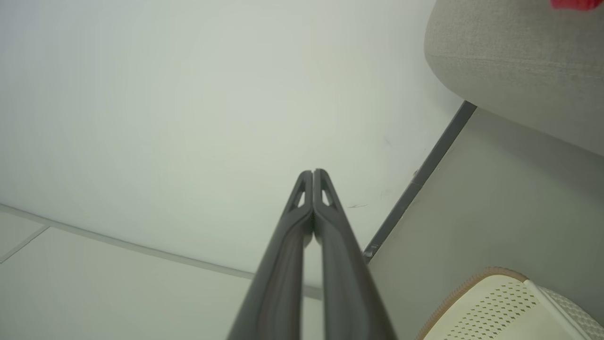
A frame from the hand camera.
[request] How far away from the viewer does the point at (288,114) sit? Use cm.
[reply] ~70.0cm
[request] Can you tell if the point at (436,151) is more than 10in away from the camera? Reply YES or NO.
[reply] YES
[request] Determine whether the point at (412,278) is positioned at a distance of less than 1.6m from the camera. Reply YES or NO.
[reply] YES
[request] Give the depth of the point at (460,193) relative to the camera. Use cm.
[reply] ~68.3cm
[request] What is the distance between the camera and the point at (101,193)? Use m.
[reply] ~0.839m
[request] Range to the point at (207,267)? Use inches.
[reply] ~41.5in
